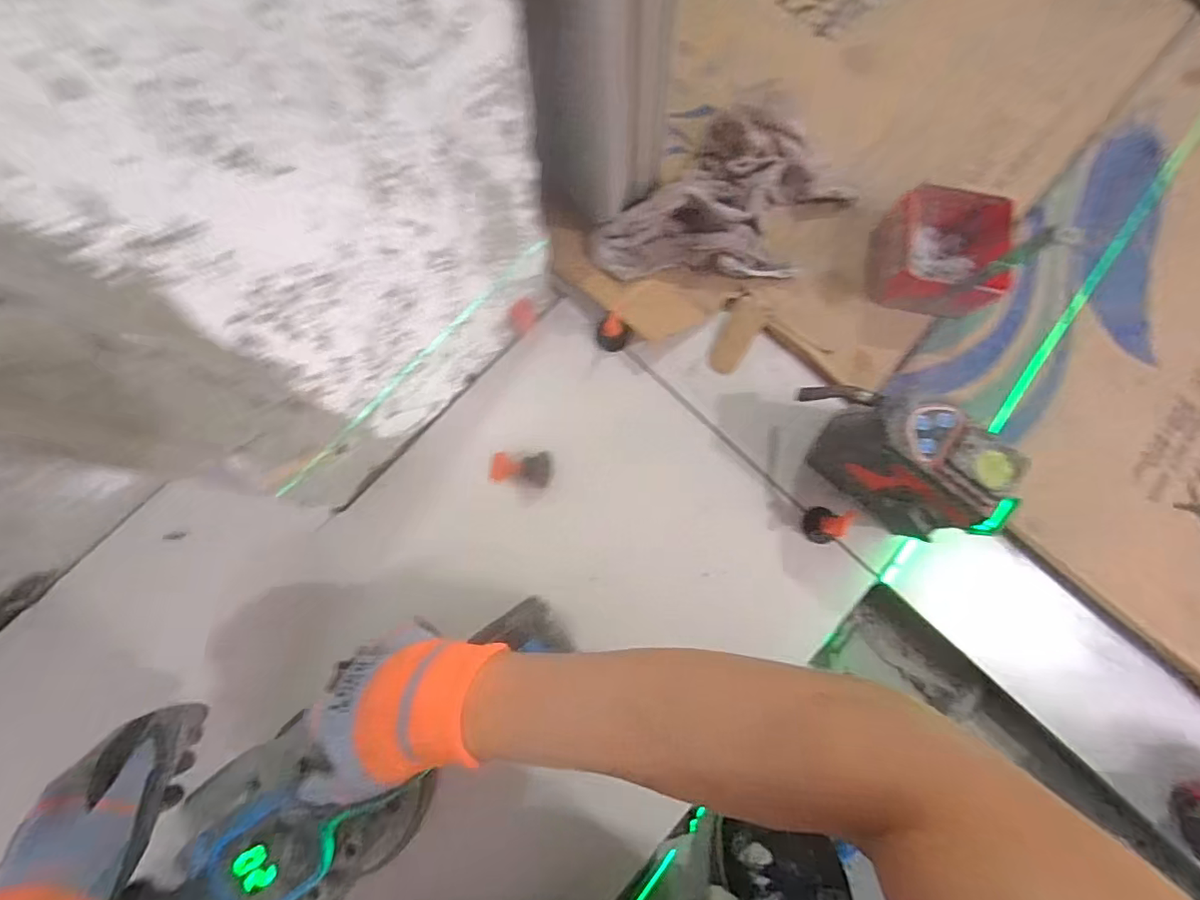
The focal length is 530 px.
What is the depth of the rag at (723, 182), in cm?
49.8
